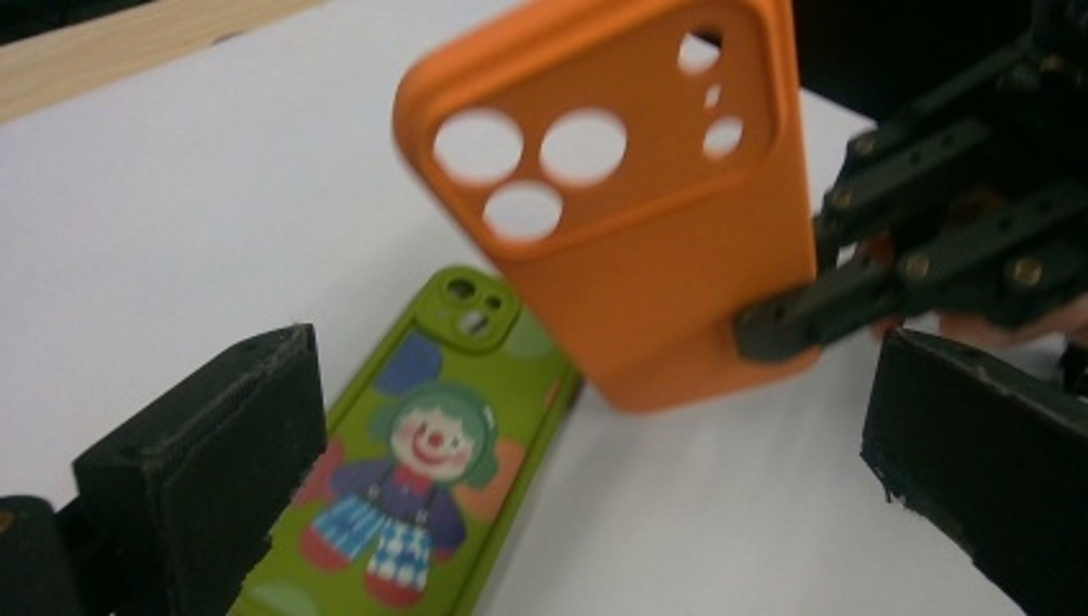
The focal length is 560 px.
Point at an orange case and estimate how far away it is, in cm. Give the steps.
Position in the image: (647, 237)
Edge pixels: (458, 218), (805, 185)
Span in the image = sqrt((805 - 458)**2 + (218 - 185)**2) = 349 px
Physical span ~ 7.5 cm
Distance from the camera = focal length * physical span / span in the image = 560 * 7.5 / 349 = 12.0 cm
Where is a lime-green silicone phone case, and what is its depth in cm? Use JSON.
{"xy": [391, 530], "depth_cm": 17.9}
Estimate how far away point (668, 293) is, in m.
0.148
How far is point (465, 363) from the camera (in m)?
0.221
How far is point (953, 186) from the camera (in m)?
0.164
